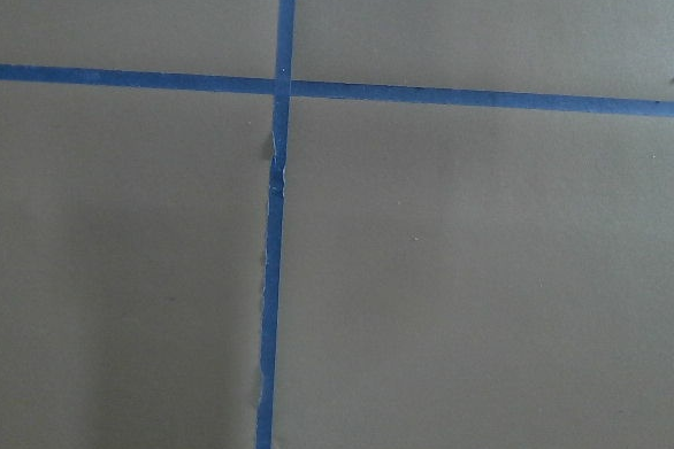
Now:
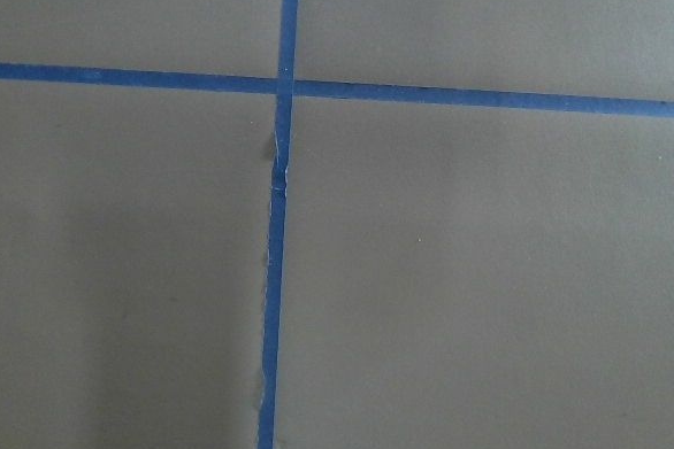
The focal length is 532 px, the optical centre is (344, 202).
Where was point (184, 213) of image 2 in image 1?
[183, 212]
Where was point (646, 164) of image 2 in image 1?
[641, 163]
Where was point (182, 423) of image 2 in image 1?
[180, 421]
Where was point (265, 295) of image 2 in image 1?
[263, 294]
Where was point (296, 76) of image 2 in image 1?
[293, 76]
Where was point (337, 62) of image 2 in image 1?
[334, 63]
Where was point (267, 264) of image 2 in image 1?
[265, 263]
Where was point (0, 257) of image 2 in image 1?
[0, 257]
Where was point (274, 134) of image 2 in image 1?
[271, 135]
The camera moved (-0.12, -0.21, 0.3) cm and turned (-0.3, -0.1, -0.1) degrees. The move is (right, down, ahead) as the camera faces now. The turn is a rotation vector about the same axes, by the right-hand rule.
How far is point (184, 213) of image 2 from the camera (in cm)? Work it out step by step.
Same point in image 1: (183, 212)
Lens distortion: small
Corrected for the turn = (183, 212) rotated by (0.3, 0.1, 0.1) degrees = (184, 209)
Parallax in y = 209 - 213 = -4 px, too small to triangulate
Estimated depth ≈ 33.6 cm
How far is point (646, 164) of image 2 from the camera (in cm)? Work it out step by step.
Same point in image 1: (641, 163)
Lens distortion: small
Corrected for the turn = (641, 163) rotated by (0.3, 0.1, 0.1) degrees = (642, 161)
Parallax in x = 642 - 646 = -4 px, too small to triangulate
Estimated depth ≈ 34.7 cm
